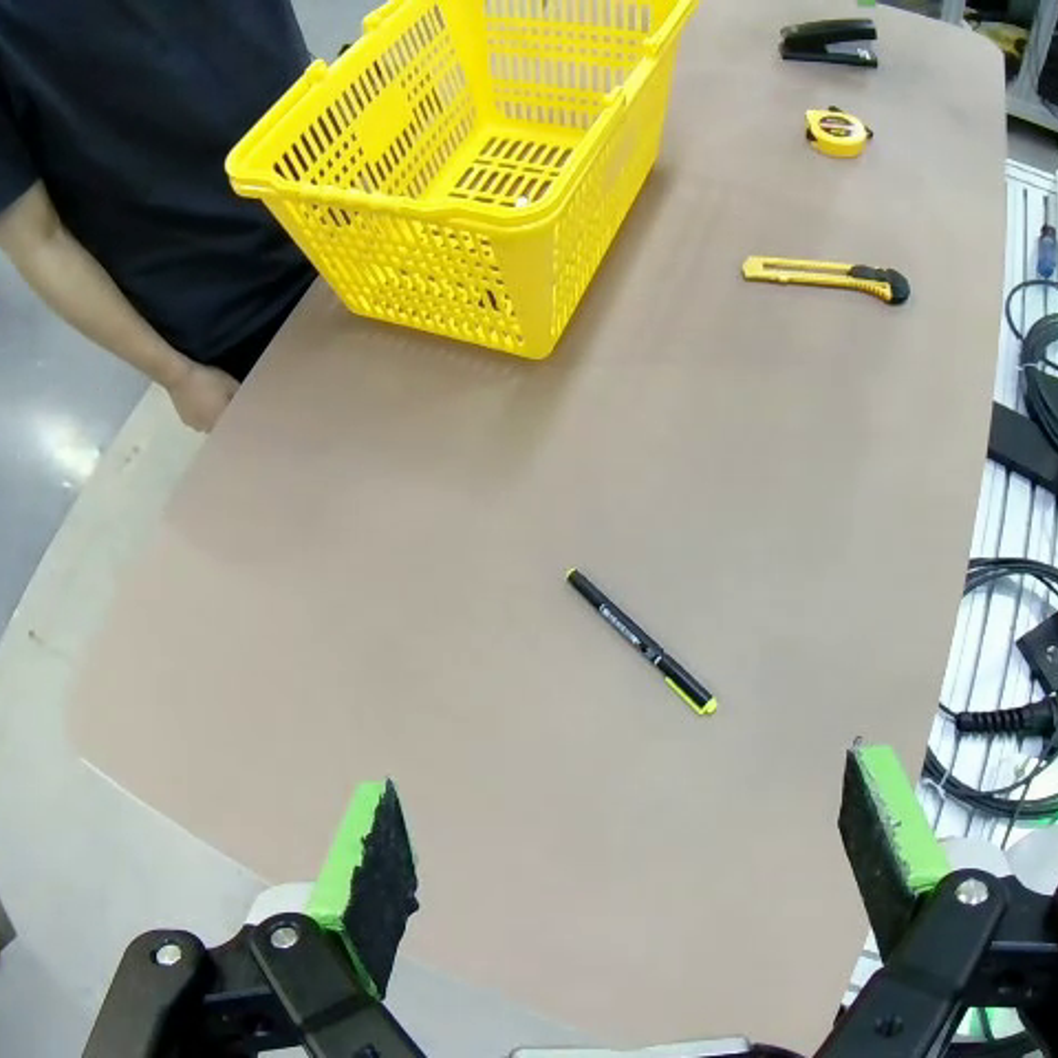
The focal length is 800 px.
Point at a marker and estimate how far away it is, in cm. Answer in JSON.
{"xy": [699, 699], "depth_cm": 49.4}
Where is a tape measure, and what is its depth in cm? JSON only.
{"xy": [836, 133], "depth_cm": 70.7}
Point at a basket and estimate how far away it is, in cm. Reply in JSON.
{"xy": [455, 170], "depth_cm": 72.3}
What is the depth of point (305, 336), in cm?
65.6
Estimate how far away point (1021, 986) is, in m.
0.087
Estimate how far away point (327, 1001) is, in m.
0.080
